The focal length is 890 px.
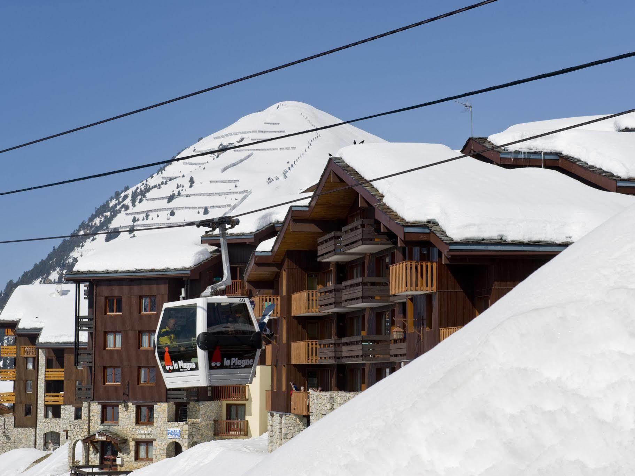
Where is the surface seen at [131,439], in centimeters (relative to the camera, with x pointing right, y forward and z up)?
(-1038, 4931, -1127)

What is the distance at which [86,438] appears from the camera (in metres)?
49.8

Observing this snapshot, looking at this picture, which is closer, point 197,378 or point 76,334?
point 197,378

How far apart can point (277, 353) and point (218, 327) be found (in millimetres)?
17122

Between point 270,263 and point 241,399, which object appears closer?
point 270,263

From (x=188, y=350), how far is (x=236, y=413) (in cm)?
2870

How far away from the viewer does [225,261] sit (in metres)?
20.8

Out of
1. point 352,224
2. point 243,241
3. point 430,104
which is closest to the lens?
point 430,104

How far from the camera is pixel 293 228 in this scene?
33.9 meters

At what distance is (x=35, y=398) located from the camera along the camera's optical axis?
225 ft

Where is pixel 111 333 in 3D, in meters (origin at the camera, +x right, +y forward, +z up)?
(-11.74, 50.49, -5.45)

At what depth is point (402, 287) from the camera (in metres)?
25.9

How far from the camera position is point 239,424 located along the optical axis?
161 ft

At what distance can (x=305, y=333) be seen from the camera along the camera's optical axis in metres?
38.0

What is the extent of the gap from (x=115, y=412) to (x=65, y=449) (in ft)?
37.0

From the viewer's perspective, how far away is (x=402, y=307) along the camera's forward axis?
28.9 m

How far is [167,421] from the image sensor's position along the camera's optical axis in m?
48.3

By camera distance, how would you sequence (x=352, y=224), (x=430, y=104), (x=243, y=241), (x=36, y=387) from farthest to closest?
(x=36, y=387)
(x=243, y=241)
(x=352, y=224)
(x=430, y=104)

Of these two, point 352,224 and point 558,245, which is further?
point 352,224

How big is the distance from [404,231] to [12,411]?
196 feet

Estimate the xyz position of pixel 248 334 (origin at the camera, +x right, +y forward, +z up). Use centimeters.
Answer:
(-174, 2227, -242)

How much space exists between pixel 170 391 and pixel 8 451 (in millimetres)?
27125

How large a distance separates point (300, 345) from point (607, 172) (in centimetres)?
1347
